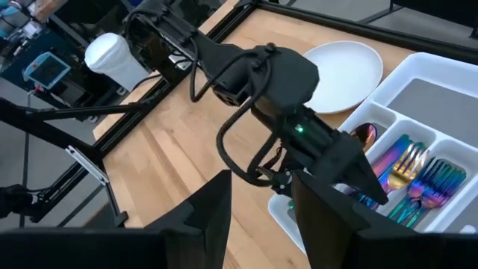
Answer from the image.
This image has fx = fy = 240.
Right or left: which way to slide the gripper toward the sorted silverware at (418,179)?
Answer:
From what I can see, right.
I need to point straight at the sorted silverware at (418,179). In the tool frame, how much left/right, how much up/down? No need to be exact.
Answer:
It's 25 cm right and 12 cm down.
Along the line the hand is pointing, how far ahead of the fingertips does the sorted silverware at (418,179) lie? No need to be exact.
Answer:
21 cm in the pointing direction.
